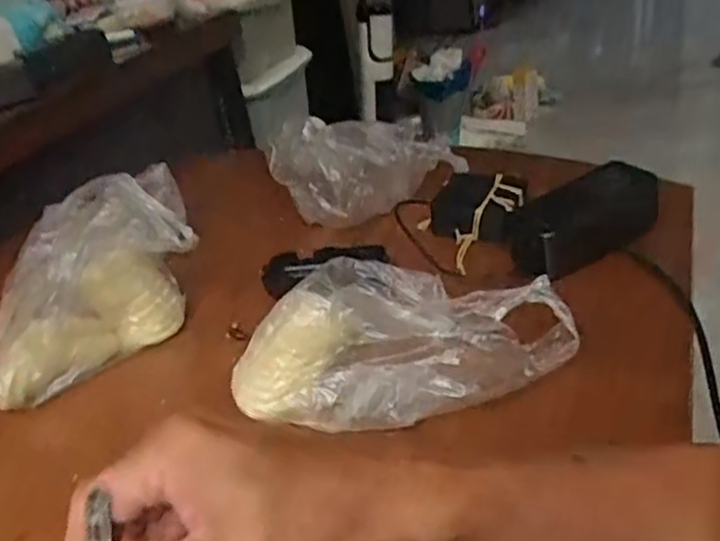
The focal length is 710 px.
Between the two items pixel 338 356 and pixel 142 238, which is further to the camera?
pixel 142 238

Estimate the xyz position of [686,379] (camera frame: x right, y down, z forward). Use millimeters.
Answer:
(272, 91, 588)

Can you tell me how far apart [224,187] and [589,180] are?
0.799m

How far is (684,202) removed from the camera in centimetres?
77.5

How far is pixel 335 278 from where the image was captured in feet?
1.725

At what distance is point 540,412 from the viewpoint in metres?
0.623

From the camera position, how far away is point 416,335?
528 mm

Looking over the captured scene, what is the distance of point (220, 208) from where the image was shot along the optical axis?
4.390 ft

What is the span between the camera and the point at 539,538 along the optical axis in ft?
0.945

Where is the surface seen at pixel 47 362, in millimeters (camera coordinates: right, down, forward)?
(-242, 71, 547)

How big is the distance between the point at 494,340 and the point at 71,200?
461 millimetres

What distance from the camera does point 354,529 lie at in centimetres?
26.4

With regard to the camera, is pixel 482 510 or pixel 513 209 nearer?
pixel 482 510

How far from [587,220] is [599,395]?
19.5cm

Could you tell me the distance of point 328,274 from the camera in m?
0.523

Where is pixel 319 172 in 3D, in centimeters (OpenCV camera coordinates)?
(-4.0, -9.6, 69.0)

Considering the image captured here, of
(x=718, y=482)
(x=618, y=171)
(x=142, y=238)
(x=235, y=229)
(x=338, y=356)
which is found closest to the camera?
(x=718, y=482)

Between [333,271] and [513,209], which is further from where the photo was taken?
[513,209]

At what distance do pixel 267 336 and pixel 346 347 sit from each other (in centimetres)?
6.0

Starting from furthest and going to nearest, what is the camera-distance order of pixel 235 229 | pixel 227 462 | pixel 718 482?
pixel 235 229, pixel 718 482, pixel 227 462

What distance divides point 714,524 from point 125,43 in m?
1.281

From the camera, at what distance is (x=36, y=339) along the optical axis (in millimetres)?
540

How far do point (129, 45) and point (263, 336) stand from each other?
980mm
